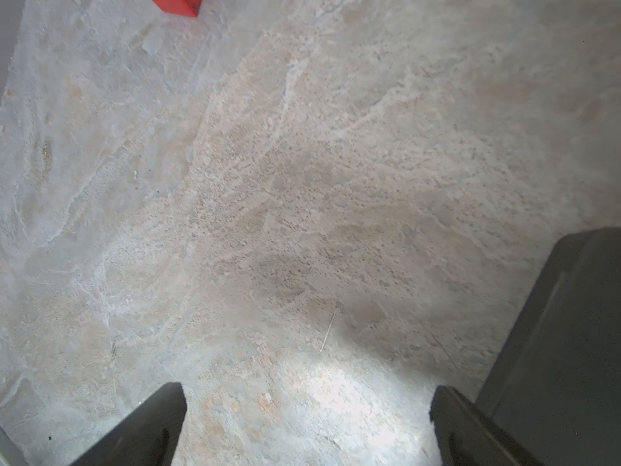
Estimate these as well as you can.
- distance from camera to the spot at (x=382, y=335): 125 millimeters
- nearer to lens (the spot at (x=204, y=223) / the spot at (x=386, y=320)): the spot at (x=386, y=320)
- farther object (the spot at (x=209, y=403) | the spot at (x=59, y=350)): the spot at (x=59, y=350)
- depth order the spot at (x=110, y=215) vs the spot at (x=445, y=305) - farther: the spot at (x=110, y=215)
- d(the spot at (x=382, y=335), the spot at (x=386, y=320)): 7 millimeters
